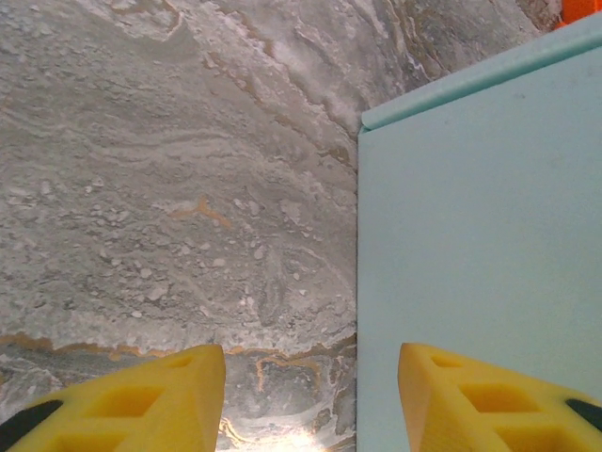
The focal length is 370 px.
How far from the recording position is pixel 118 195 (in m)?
0.118

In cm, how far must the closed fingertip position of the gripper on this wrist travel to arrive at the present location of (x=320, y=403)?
6.9

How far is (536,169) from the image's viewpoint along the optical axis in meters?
0.103

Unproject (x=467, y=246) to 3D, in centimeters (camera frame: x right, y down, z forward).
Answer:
(5.2, 0.6, 11.9)

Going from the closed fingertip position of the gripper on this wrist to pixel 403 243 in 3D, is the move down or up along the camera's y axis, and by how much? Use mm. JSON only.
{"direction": "up", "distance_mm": 29}

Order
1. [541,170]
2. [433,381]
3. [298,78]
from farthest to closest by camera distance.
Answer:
1. [298,78]
2. [541,170]
3. [433,381]

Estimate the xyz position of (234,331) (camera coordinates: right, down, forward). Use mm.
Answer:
(-26, 38, 135)

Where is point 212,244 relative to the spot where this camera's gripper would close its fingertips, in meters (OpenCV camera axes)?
(-0.035, -0.029, 0.039)

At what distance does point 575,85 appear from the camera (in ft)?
0.315

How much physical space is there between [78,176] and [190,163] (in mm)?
34

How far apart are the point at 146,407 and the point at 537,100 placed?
0.408ft

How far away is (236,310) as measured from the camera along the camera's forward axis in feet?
0.443

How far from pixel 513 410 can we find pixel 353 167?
11.3cm

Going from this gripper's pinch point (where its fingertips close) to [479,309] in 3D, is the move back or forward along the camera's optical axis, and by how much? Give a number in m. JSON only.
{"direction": "forward", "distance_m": 0.022}

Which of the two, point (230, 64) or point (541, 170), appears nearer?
point (541, 170)

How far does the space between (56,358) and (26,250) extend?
33 millimetres

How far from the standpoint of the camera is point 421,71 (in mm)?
185

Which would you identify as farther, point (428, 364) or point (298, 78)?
point (298, 78)

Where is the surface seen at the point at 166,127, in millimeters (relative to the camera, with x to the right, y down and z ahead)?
(-48, -34, 125)

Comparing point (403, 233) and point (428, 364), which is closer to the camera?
point (428, 364)

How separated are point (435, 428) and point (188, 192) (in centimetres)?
10.1

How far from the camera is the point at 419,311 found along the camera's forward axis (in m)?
0.133

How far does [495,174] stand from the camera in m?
0.112

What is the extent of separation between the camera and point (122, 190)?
0.118m

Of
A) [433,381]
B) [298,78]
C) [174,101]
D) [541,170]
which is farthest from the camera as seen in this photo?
[298,78]

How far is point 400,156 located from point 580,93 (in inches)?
2.35

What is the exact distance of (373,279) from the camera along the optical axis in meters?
0.153
